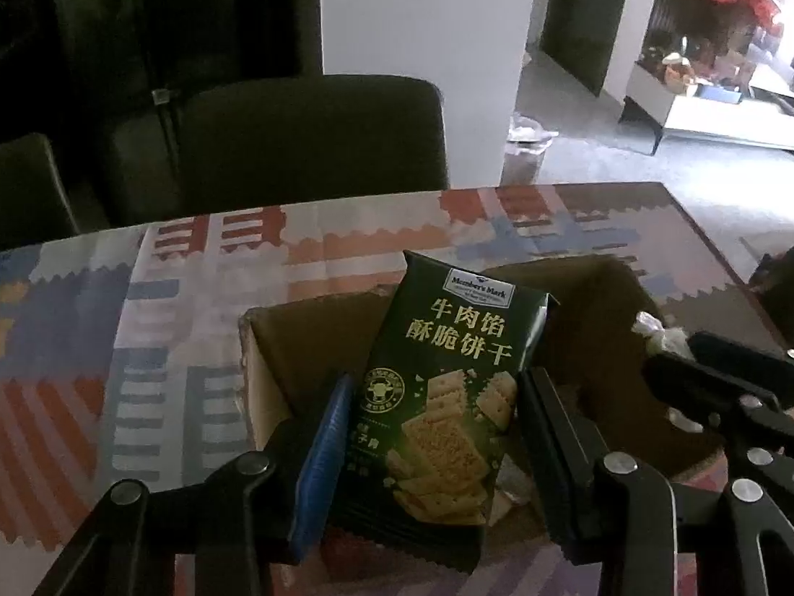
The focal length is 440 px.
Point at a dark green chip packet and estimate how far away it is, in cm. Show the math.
Location: (457, 332)
Edge pixels: (359, 388), (506, 431)
Size in the image = sqrt((506 - 359)^2 + (431 - 388)^2) = 153 px
Physical size: about 4.1 cm
Depth = focal length * physical size / size in the image = 440 * 4.1 / 153 = 11.8 cm
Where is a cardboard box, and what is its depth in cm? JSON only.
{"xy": [590, 349], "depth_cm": 31.7}
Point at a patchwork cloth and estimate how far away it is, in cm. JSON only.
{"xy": [105, 326], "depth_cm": 37.3}
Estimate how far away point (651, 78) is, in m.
1.985
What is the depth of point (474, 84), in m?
1.284
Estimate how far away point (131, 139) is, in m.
1.183
